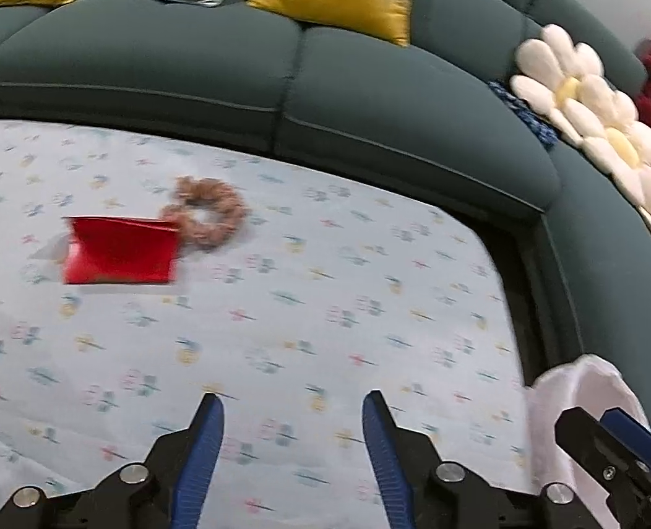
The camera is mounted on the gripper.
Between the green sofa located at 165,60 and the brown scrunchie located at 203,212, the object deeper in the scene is the green sofa.
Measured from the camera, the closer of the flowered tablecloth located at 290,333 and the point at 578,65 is the flowered tablecloth located at 290,333.
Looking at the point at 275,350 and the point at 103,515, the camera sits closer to the point at 103,515.
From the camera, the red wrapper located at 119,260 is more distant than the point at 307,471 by 3.9 cm.
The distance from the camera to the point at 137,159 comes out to 33.6 cm.
